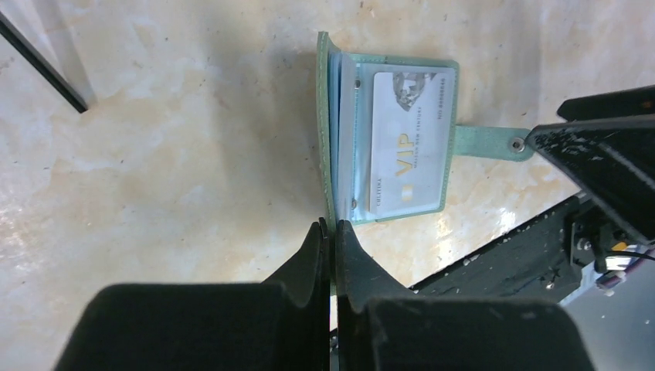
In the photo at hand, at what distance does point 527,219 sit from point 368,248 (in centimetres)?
17.0

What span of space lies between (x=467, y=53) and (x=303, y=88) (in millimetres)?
120

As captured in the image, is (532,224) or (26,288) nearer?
(26,288)

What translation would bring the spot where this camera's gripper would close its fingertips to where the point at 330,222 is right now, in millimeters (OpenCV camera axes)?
(-1, -4, -13)

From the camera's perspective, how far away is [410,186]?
22.1 centimetres

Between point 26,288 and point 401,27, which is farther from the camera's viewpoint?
point 401,27

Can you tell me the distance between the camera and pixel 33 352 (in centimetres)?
15.7

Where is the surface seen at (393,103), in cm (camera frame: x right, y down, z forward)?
(3.6, -4.9, 19.7)

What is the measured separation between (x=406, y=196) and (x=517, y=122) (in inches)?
4.69

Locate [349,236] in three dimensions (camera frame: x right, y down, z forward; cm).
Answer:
(0.6, 1.8, 12.0)

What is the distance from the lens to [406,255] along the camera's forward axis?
248 mm

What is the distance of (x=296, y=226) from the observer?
0.201m

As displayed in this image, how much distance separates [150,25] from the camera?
14.3 centimetres

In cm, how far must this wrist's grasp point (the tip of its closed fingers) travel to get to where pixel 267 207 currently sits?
5.5

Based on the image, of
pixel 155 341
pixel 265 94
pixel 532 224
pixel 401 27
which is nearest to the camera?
pixel 155 341

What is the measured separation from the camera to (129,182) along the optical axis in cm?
15.6

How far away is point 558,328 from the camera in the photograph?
0.102ft

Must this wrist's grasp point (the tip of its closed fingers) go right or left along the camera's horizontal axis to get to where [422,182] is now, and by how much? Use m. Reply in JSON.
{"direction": "right", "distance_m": 0.060}

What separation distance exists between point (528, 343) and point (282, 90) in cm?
16.5

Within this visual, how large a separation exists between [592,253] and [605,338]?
0.594 ft

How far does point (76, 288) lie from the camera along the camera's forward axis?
0.158 m

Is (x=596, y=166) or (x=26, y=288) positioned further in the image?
(x=596, y=166)

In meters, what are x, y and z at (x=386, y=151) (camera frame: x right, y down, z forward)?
(0.033, -0.021, 0.205)

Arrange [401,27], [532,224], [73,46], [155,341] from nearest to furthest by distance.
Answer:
[155,341] → [73,46] → [401,27] → [532,224]

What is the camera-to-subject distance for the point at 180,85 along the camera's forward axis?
0.154 metres

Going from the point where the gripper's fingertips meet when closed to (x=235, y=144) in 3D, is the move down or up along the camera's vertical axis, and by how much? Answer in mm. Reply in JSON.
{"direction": "up", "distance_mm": 41}

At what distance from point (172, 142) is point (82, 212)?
0.050 m
